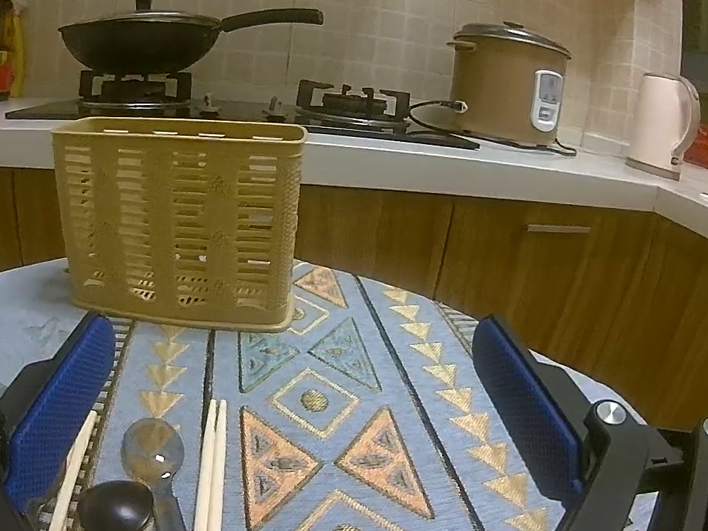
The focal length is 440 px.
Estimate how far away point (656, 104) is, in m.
0.737
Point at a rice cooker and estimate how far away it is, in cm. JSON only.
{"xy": [509, 77], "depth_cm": 76.5}
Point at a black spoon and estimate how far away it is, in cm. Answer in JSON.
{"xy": [114, 512], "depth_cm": 14.7}
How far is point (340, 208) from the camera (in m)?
0.546
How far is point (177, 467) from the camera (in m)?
0.190
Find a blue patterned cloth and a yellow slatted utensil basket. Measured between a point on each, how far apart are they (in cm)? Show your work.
Blue patterned cloth: pixel (386, 515), depth ≈ 16.8 cm
Yellow slatted utensil basket: pixel (177, 214), depth ≈ 28.8 cm
Offset across the image ≈ 18.9 cm
Depth offset = 28.8 − 16.8 = 12.0 cm
Straight-line distance = √(offset across the image² + depth offset²) = √(18.9² + 12.0²) = 22.4 cm
